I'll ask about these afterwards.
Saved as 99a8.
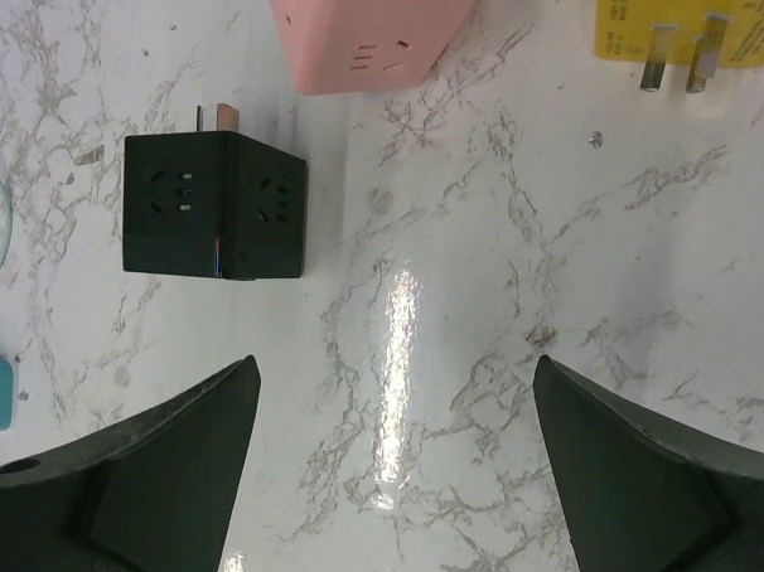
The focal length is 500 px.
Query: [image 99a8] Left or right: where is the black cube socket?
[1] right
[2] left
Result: 2
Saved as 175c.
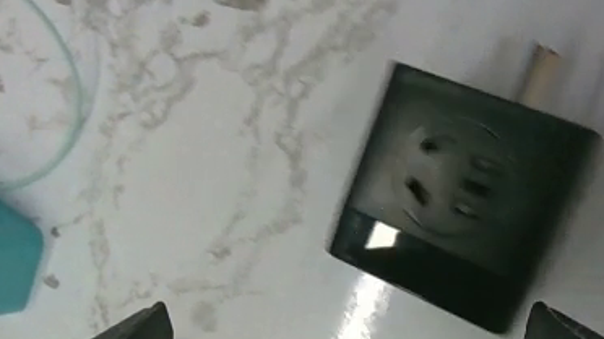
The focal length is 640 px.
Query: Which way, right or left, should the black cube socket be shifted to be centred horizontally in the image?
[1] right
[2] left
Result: 2
